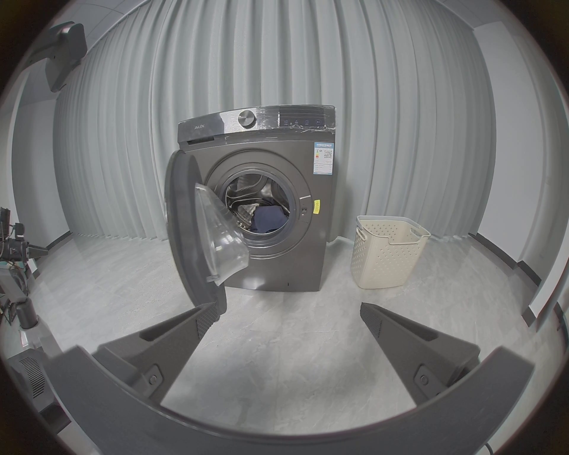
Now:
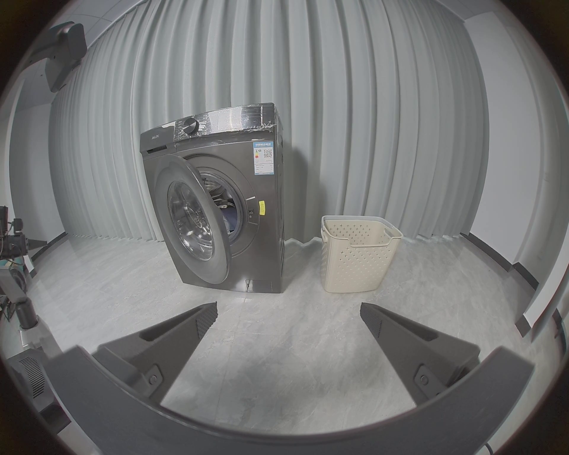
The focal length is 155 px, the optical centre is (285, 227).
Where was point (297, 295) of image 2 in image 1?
[333, 293]
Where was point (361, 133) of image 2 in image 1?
[387, 138]
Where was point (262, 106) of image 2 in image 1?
[325, 107]
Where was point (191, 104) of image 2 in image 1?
[219, 100]
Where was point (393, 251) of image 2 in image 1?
[421, 248]
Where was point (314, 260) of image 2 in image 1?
[342, 259]
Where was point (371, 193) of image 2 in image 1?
[393, 194]
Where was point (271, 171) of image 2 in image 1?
[329, 172]
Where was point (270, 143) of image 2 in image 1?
[331, 144]
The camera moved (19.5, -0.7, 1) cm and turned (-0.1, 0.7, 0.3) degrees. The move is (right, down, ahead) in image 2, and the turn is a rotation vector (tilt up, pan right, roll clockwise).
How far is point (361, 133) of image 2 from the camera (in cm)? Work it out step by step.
Match in image 1: (387, 138)
Lens distortion: too large to triangulate
Depth ≈ 88.2 cm
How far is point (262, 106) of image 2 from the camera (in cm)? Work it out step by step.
Match in image 1: (325, 107)
Lens distortion: too large to triangulate
Depth ≈ 41.2 cm
